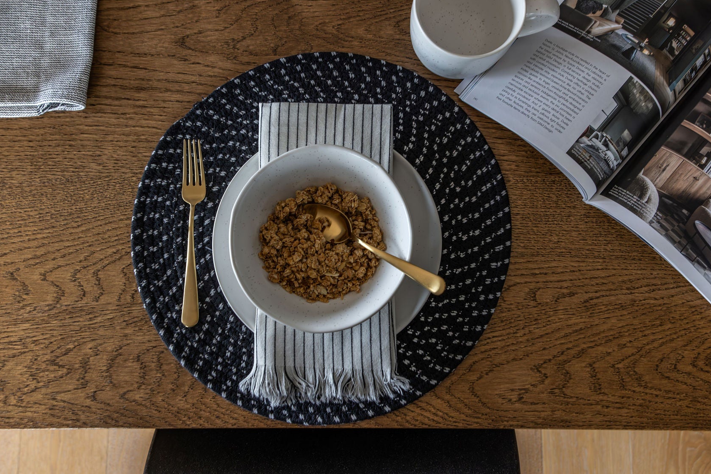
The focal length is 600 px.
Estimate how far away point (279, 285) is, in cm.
56.1
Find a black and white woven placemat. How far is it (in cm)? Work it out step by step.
Position in the image: (235, 144)
Edge pixels: (133, 246), (507, 201)
Span in the image = √((507 - 133)² + (246 - 201)²) = 377 px
Actual span ≈ 38.9 cm
Depth = focal length × actual span / span in the image = 600 × 38.9 / 377 = 61.9 cm
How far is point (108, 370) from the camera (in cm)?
60.3
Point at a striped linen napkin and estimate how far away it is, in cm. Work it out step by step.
Position in the image: (338, 350)
Edge pixels: (325, 105), (325, 400)
Span in the image = 400 - 105 = 295 px
Actual span ≈ 28.8 cm
Depth = focal length × actual span / span in the image = 600 × 28.8 / 295 = 58.6 cm
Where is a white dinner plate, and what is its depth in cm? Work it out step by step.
Position in the image: (419, 249)
Edge pixels: (211, 249), (440, 237)
Span in the image = √((440 - 211)² + (249 - 237)²) = 229 px
Actual span ≈ 23.2 cm
Depth = focal length × actual span / span in the image = 600 × 23.2 / 229 = 60.8 cm
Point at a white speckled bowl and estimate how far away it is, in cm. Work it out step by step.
Position in the image: (285, 187)
Edge pixels: (303, 330), (331, 146)
Span in the image = √((331 - 303)² + (330 - 146)²) = 186 px
Actual span ≈ 17.1 cm
Depth = focal length × actual span / span in the image = 600 × 17.1 / 186 = 55.2 cm
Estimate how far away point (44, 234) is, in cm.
62.0
